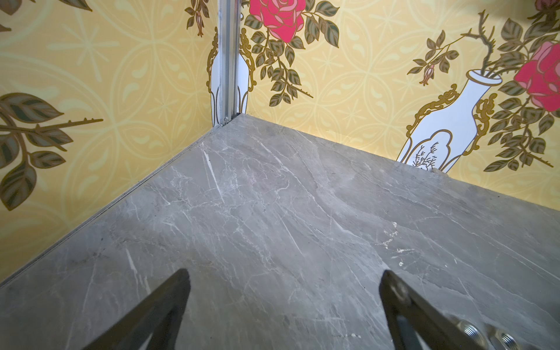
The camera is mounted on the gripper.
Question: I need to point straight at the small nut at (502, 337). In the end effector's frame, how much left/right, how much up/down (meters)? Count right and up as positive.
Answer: (0.230, -0.149)

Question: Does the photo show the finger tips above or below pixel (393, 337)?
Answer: above

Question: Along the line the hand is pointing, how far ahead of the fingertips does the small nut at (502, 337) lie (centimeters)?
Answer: 4.5

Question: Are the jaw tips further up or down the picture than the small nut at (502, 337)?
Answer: up

